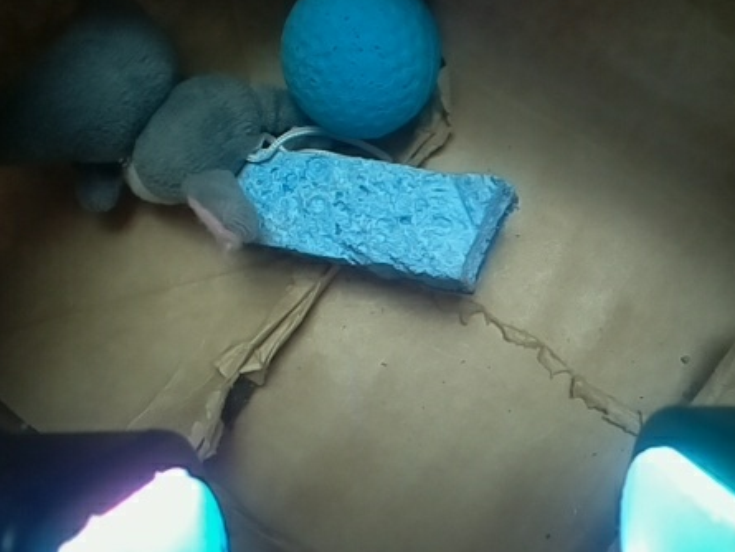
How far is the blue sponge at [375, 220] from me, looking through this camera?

In camera coordinates, the blue sponge at [375, 220] has a depth of 13.0 cm.

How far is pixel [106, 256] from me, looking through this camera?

In camera coordinates, pixel [106, 256] has a depth of 16.0 cm.

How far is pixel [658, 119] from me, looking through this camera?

In camera coordinates, pixel [658, 119] has a depth of 15.1 cm.

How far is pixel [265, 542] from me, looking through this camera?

In camera coordinates, pixel [265, 542] has a depth of 14.5 cm.

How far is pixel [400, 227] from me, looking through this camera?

In camera coordinates, pixel [400, 227] has a depth of 12.8 cm.

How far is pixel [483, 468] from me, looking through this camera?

In camera coordinates, pixel [483, 468] has a depth of 14.9 cm.

